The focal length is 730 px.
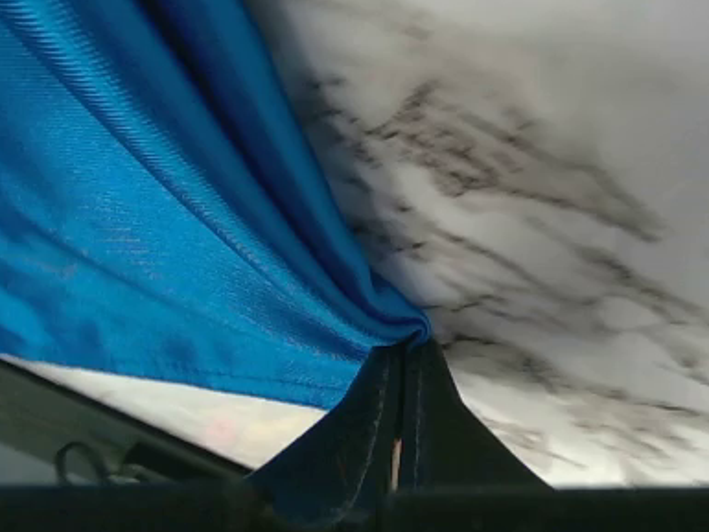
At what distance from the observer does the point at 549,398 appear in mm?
146

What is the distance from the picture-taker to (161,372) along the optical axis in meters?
0.204

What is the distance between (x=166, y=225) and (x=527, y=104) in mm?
77

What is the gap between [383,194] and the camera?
0.112m

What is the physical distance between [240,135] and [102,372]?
15.8 cm

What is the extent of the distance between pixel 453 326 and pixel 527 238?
0.034 m

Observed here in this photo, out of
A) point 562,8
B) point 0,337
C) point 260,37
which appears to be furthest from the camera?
point 0,337

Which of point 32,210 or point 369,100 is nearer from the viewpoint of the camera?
point 369,100

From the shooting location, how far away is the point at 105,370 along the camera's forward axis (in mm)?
221

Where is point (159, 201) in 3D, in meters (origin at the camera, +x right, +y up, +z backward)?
(-0.034, 0.012, -0.133)

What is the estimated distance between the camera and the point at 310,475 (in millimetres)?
82

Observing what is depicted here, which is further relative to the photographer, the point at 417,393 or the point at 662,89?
the point at 417,393

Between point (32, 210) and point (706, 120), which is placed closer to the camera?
point (706, 120)

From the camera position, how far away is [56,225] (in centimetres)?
16.0

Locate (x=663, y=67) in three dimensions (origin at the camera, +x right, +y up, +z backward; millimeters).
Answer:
(34, 22, -76)

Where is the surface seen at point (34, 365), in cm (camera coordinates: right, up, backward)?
(-10.8, -3.4, -25.9)

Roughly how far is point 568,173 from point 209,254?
73 millimetres

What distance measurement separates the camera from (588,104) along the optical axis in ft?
0.275

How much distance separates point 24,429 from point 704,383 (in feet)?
1.035

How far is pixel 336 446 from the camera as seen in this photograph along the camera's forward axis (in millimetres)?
91

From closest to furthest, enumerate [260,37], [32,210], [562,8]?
1. [562,8]
2. [260,37]
3. [32,210]

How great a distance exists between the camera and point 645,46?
75 millimetres

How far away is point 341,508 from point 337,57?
2.19 inches
